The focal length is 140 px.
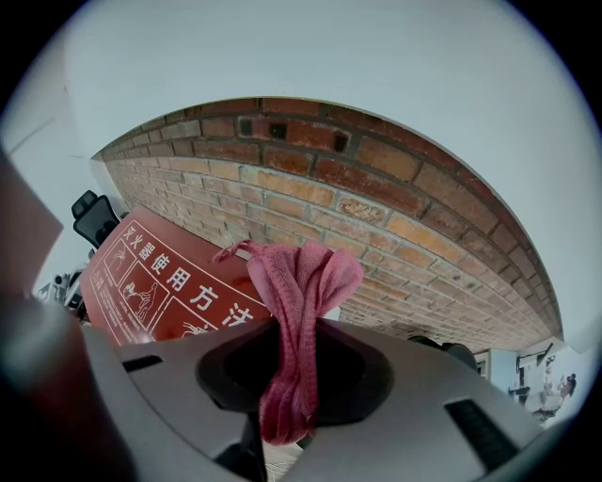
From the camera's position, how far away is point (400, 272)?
362 millimetres

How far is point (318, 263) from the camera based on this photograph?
4.12 inches

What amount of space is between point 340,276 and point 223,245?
2.245 ft

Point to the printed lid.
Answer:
(159, 281)

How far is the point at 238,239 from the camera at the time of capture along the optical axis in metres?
0.564

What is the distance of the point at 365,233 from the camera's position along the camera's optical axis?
325 millimetres

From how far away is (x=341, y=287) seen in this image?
0.105 metres

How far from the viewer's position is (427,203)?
212mm

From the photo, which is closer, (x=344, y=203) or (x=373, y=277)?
(x=344, y=203)

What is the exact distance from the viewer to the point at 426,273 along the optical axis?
323 millimetres

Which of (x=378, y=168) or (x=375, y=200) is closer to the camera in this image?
(x=378, y=168)

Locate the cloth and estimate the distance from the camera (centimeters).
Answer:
[302,281], 10.0 centimeters

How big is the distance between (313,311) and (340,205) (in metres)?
0.264

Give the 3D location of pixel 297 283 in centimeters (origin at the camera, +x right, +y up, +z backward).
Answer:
(0.0, -2.5, -10.0)

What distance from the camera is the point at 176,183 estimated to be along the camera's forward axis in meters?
0.453

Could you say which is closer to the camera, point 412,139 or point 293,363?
point 293,363

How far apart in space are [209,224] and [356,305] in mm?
762

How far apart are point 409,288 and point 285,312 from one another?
497 millimetres

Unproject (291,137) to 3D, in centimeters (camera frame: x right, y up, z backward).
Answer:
(-1.2, 21.1, -23.0)
